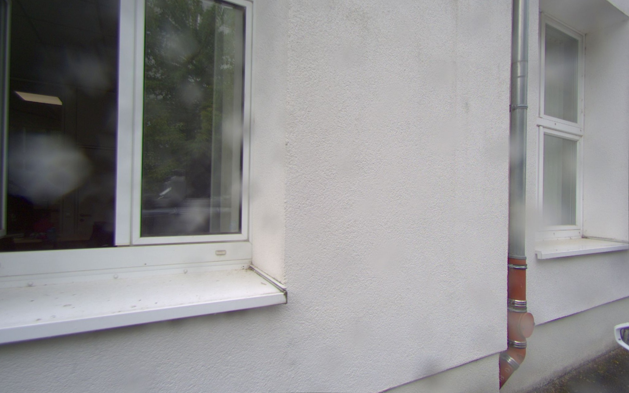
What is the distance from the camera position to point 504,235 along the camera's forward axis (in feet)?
7.24

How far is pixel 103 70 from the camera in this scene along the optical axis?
117 cm

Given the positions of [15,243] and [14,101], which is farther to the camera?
[14,101]

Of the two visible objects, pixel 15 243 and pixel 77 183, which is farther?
pixel 77 183

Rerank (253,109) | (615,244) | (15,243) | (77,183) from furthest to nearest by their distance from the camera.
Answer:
(77,183), (15,243), (615,244), (253,109)

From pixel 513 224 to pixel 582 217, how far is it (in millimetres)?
2239

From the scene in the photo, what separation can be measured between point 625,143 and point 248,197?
4117 millimetres

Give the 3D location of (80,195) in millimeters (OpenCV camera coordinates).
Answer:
(-3774, -13, 5221)

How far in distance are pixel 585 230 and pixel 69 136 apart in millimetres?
7215

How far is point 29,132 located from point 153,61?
25.2 ft

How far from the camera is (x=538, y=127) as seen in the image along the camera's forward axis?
3284 mm

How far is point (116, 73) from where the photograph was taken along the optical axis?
139cm

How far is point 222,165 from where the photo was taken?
2018mm

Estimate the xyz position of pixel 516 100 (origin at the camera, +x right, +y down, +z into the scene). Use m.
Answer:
(1.36, -0.62, 2.17)

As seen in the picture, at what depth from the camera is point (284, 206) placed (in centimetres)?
140

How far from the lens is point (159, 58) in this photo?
1487 millimetres

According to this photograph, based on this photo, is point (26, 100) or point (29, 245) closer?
point (29, 245)

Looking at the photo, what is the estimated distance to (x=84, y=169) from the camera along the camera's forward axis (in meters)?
5.24

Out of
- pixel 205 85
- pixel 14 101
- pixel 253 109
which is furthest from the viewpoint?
pixel 14 101

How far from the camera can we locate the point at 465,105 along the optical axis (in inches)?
75.6

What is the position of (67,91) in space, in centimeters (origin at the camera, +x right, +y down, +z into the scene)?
(-390, -159, 513)

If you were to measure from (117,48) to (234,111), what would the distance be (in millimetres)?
590

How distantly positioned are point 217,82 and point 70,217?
459 centimetres
